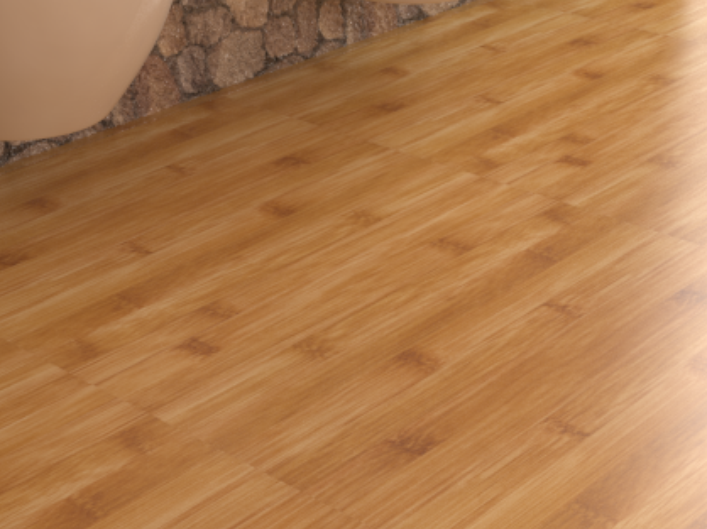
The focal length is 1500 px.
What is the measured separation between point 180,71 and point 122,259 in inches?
25.7

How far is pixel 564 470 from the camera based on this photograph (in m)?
1.73

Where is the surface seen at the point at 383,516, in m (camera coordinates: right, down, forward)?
(0.03, 0.28, 1.68)

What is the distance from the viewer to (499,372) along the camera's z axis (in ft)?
6.38

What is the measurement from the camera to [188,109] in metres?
2.91

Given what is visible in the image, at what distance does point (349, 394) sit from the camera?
1.92 m

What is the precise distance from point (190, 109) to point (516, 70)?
0.65 m

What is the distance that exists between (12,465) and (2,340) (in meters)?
0.33

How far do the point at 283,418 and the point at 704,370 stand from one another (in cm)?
55

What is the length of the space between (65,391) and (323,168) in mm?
779

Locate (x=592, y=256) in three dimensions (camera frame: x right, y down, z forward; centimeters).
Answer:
(36, -1, 224)

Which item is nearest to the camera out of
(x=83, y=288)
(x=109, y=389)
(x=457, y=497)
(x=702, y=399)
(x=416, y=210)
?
(x=457, y=497)

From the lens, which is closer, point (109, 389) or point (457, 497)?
point (457, 497)

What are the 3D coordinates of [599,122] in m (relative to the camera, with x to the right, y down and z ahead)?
(0.45, -0.26, 2.74)

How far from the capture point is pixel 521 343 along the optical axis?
2009mm

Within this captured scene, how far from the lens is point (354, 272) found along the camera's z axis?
2236 millimetres

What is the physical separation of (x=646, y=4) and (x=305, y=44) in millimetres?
832

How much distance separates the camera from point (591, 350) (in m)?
1.98

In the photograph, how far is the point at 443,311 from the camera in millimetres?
2108

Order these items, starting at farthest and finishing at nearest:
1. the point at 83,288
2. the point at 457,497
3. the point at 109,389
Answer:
the point at 83,288
the point at 109,389
the point at 457,497

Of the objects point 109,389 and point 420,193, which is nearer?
point 109,389

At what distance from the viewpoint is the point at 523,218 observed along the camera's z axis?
7.79 feet

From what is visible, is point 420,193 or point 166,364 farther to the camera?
point 420,193
